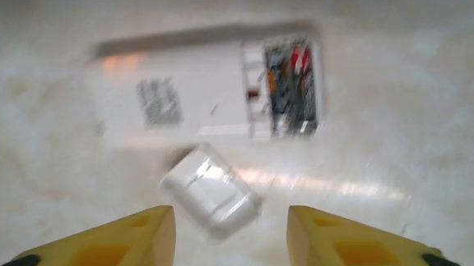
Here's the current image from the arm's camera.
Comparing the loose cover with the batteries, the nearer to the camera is the batteries.
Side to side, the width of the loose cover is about 5.6cm.
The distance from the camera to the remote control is 16.5cm.
